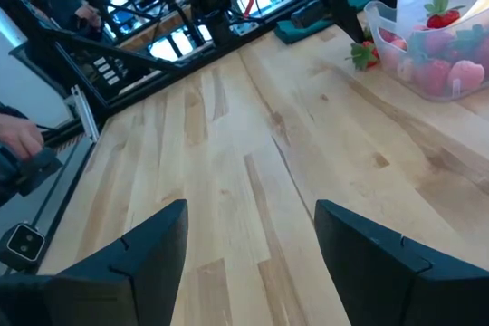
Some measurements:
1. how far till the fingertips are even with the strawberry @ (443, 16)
26.8 centimeters
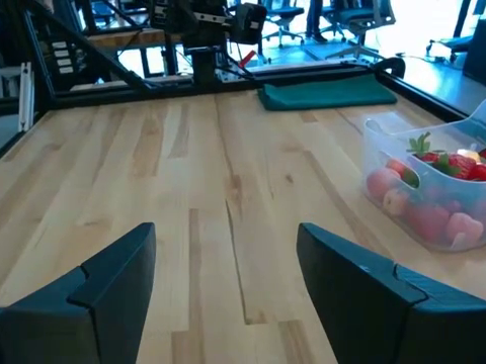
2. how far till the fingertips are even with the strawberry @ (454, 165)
19.6 centimeters
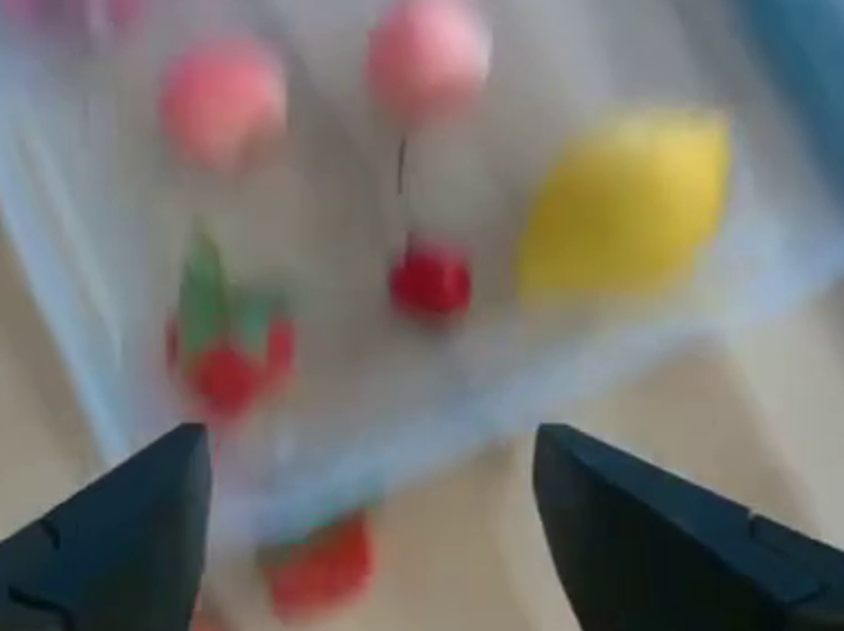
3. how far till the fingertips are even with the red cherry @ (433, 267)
9.2 centimeters
